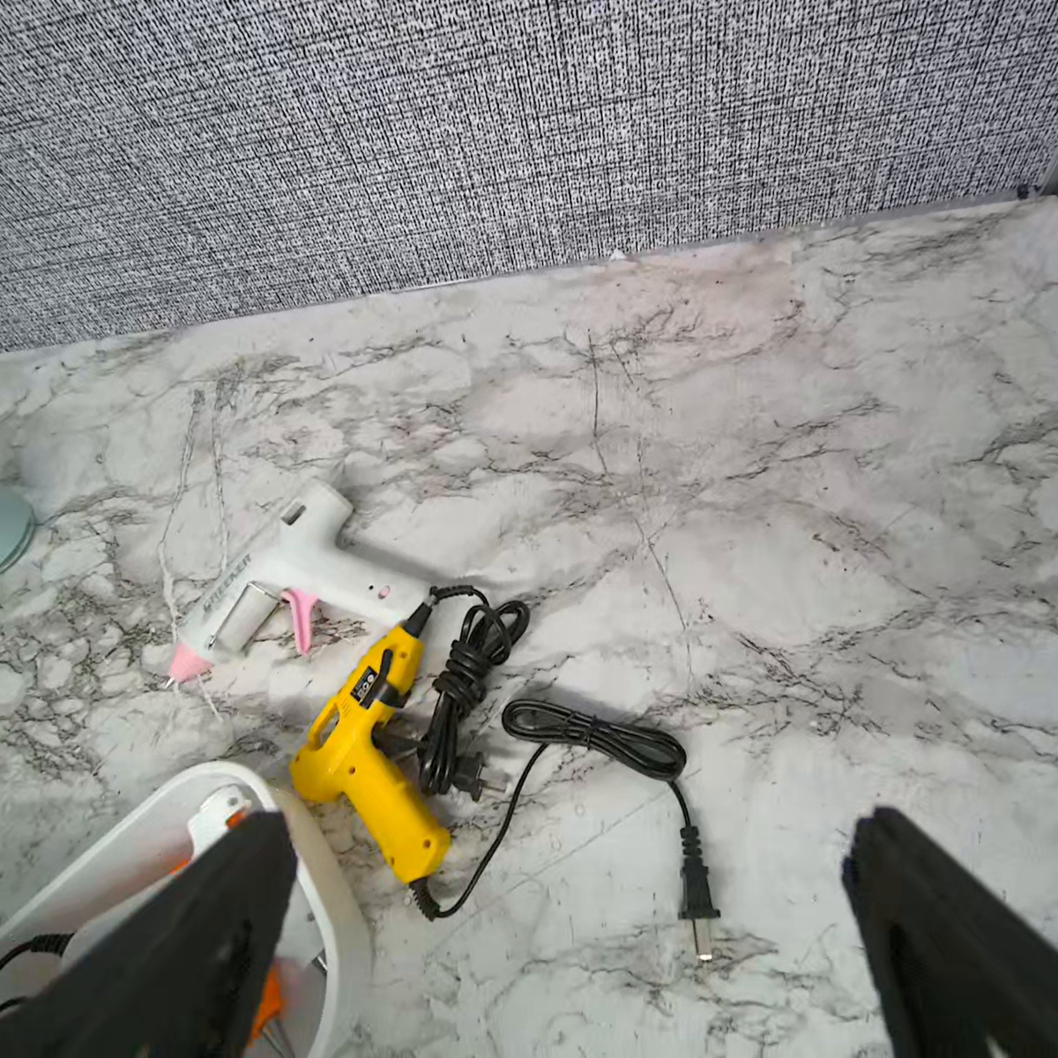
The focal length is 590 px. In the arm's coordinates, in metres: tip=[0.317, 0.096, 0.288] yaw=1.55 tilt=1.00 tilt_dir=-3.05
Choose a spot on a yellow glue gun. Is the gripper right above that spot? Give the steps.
Yellow glue gun: at (336, 765)
Spot straight below the gripper: (655, 876)
Offset right in the picture: about -0.189 m
Offset up in the picture: about 0.053 m
Picture right, in the arm's axes = (cos(yaw), sin(yaw)) = (cos(1.55), sin(1.55)) = (0.021, 1.000)
Picture up, in the arm's axes = (-sin(yaw), cos(yaw)) = (-1.000, 0.021)
Move = offset right * picture right + offset up * picture up = -0.189 * (0.021, 1.000) + 0.053 * (-1.000, 0.021) = (-0.057, -0.188) m
Goal = tip + move = (0.317, 0.096) + (-0.057, -0.188) = (0.260, -0.092) m
Length of the move = sqrt((-0.057)^2 + (-0.188)^2) = 0.196 m
Lined up (within 0.02 m)? 0.196 >= 0.02, so no
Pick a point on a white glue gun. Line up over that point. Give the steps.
White glue gun: at (294, 567)
Spot straight below the gripper: (655, 876)
Offset right in the picture: about -0.244 m
Offset up in the picture: about 0.177 m
Picture right, in the arm's axes = (cos(yaw), sin(yaw)) = (cos(1.55), sin(1.55)) = (0.021, 1.000)
Picture up, in the arm's axes = (-sin(yaw), cos(yaw)) = (-1.000, 0.021)
Move = offset right * picture right + offset up * picture up = -0.244 * (0.021, 1.000) + 0.177 * (-1.000, 0.021) = (-0.182, -0.240) m
Goal = tip + move = (0.317, 0.096) + (-0.182, -0.240) = (0.135, -0.144) m
Length of the move = sqrt((-0.182)^2 + (-0.240)^2) = 0.301 m
Already lined up (within 0.02 m)? 0.301 >= 0.02, so no
